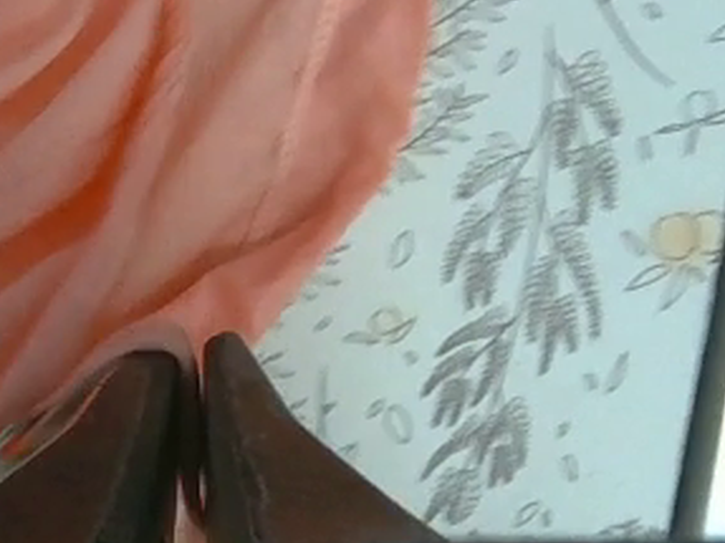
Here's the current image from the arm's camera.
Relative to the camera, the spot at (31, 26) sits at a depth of 7.4 inches.
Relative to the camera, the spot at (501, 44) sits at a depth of 9.7 inches.
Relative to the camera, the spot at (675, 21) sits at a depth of 9.9 inches.
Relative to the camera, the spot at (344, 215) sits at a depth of 8.3 inches.
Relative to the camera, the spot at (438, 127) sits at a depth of 9.7 inches.
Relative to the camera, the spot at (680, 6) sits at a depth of 9.9 inches.
